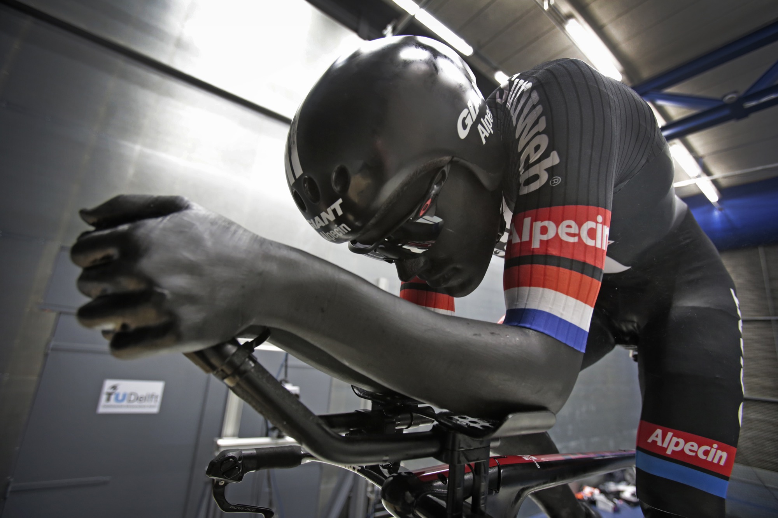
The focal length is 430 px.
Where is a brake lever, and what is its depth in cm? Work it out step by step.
Position in the image: (233, 507)
Endpoints: (211, 490), (271, 517)
Size in pixels = sqrt((271 - 211)^2 + (517 - 490)^2) = 66 px
True size ≈ 7.4 cm
Distance from the camera = focal length * true size / size in pixels = 430 * 7.4 / 66 = 48.2 cm
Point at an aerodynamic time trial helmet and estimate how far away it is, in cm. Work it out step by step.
Position in the image: (387, 142)
Endpoints: (314, 227), (460, 58)
Size in pixels = sqrt((460 - 314)^2 + (227 - 58)^2) = 223 px
True size ≈ 26.1 cm
Distance from the camera = focal length * true size / size in pixels = 430 * 26.1 / 223 = 50.3 cm
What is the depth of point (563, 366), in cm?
41.6
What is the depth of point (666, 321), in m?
0.705
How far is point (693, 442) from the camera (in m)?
0.608
